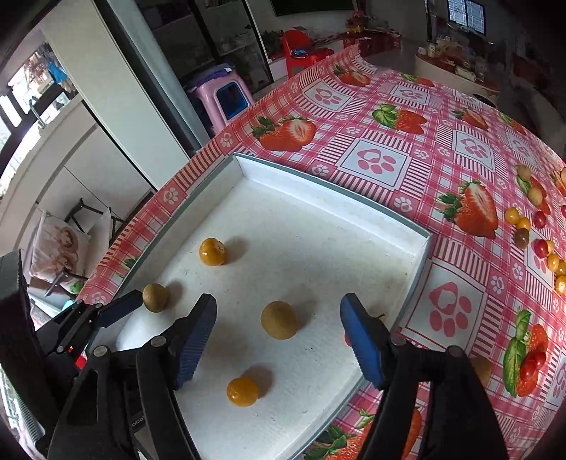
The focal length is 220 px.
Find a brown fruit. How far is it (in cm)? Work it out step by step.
Location: (279, 319)
Endpoints: (265, 331), (294, 310)
Span in the image = √((294 - 265)² + (331 - 310)²) = 36 px
Physical span ≈ 2.4 cm
Depth = focal length × physical span / span in the image = 220 × 2.4 / 36 = 14.7 cm
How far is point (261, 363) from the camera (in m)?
0.15
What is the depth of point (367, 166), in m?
0.22
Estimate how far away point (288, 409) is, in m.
0.12
